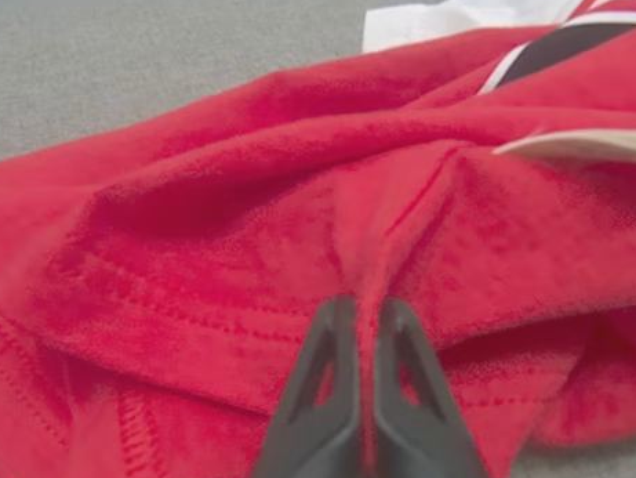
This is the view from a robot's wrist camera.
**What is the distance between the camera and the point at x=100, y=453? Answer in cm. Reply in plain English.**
The estimated depth of the point at x=100, y=453 from the camera is 11.4 cm.

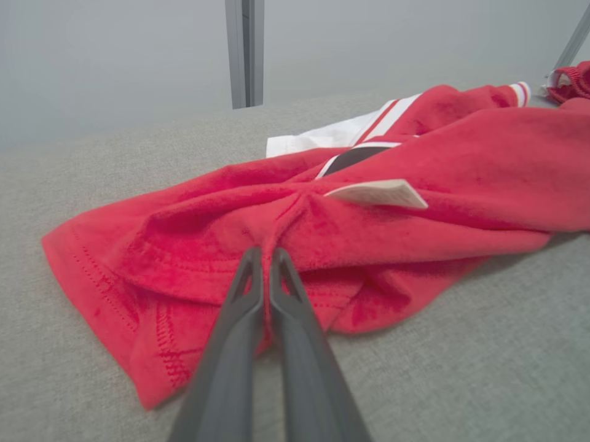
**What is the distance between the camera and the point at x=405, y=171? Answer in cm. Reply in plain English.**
The estimated depth of the point at x=405, y=171 from the camera is 13.1 cm.

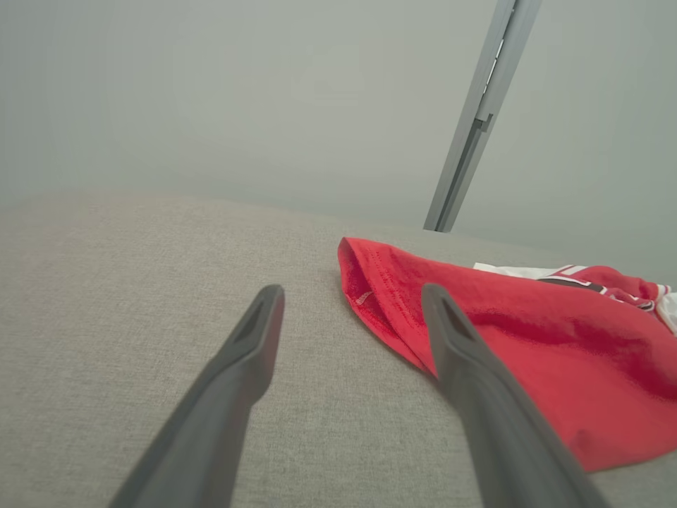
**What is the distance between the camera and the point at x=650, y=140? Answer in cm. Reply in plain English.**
The estimated depth of the point at x=650, y=140 from the camera is 66.0 cm.

